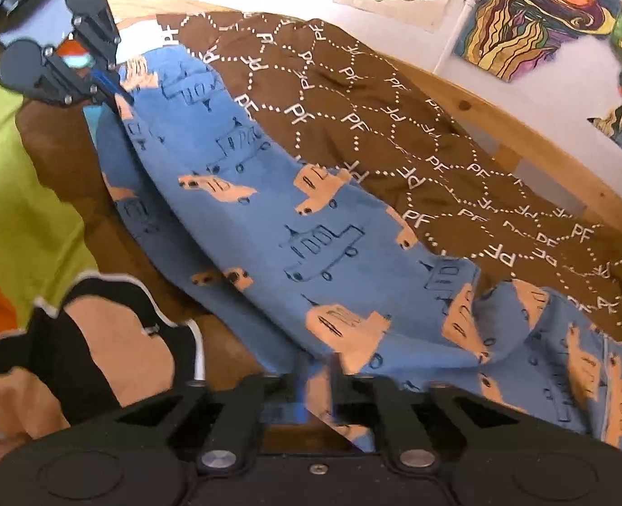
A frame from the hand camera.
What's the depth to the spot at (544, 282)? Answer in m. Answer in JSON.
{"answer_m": 0.28}
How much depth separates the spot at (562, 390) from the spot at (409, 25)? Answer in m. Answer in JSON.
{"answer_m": 0.37}
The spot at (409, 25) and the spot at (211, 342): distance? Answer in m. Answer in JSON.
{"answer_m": 0.71}
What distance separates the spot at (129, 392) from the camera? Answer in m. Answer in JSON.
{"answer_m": 0.12}
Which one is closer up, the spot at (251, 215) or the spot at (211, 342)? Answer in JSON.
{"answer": "spot at (211, 342)"}
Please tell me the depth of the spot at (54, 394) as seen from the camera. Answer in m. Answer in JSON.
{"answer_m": 0.10}
